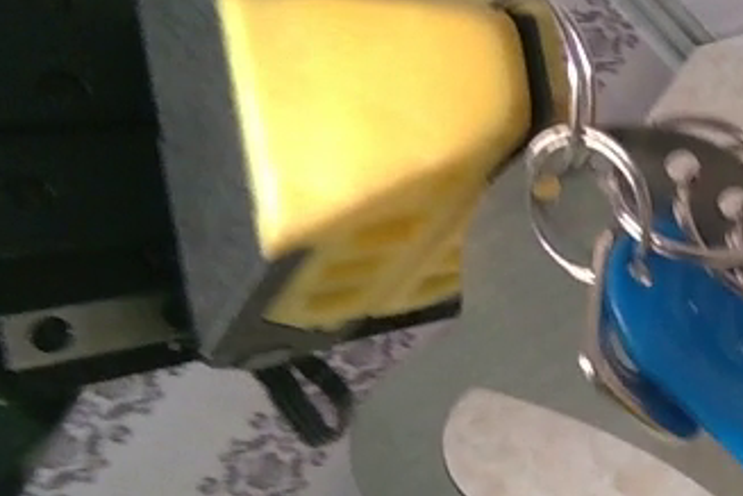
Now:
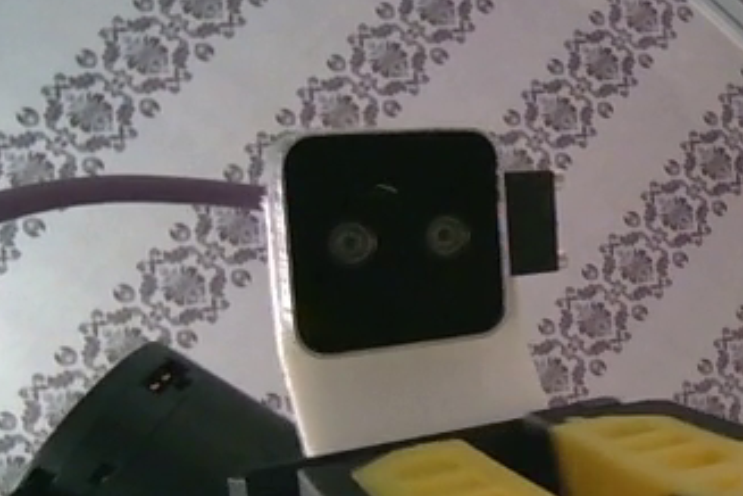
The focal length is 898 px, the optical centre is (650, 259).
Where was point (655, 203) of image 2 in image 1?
hidden
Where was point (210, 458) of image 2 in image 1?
moved
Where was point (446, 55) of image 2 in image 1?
out of view
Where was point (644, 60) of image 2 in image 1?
out of view
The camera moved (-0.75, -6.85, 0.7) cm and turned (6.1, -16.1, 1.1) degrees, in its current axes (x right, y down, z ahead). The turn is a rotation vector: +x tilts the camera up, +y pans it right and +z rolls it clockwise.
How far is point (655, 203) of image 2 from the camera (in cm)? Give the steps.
Same point in image 1: hidden, so can't triangulate
Depth: about 79.5 cm
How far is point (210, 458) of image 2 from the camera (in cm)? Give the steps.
Same point in image 1: it moved, so can't triangulate
Depth: about 22.2 cm
